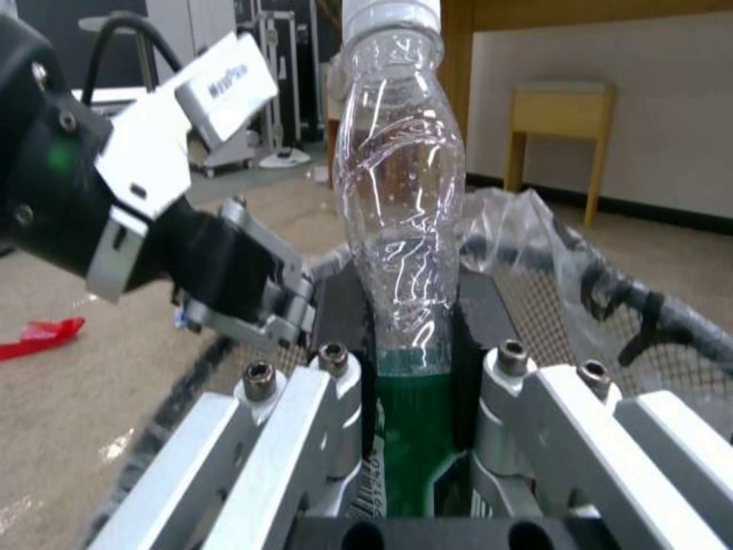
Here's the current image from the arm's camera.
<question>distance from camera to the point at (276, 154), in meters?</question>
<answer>2.90 m.</answer>
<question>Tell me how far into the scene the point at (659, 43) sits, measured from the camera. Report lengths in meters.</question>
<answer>1.36 m.</answer>
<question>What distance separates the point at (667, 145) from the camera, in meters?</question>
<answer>1.40 m.</answer>
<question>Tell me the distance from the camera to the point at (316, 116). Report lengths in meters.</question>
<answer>3.26 m.</answer>
